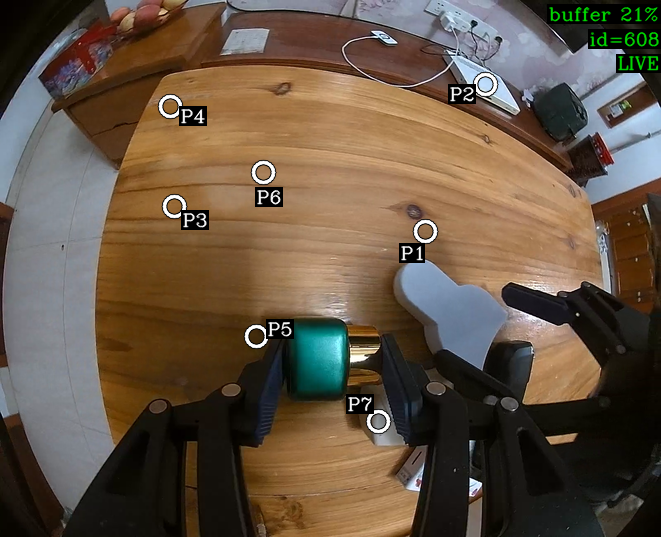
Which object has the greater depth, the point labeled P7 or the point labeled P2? the point labeled P2
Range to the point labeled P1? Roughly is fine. 163 mm
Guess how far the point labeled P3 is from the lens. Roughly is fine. 128 mm
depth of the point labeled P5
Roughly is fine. 131 mm
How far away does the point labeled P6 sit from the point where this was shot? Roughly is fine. 143 mm
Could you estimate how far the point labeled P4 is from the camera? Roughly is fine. 133 mm
